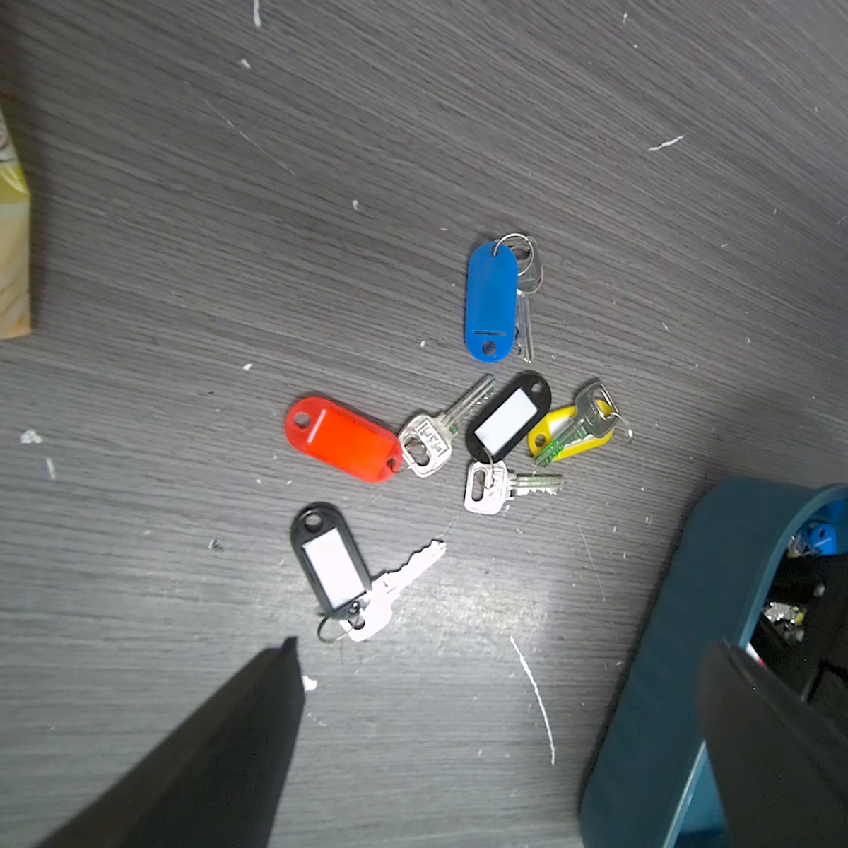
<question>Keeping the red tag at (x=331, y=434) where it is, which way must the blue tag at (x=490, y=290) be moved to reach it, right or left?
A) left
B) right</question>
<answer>A</answer>
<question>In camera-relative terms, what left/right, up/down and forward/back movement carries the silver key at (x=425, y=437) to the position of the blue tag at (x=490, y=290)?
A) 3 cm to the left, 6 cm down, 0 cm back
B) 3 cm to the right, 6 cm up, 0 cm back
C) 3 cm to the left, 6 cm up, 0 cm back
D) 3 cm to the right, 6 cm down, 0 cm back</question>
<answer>B</answer>
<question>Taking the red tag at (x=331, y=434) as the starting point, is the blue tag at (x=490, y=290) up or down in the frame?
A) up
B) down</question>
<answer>A</answer>
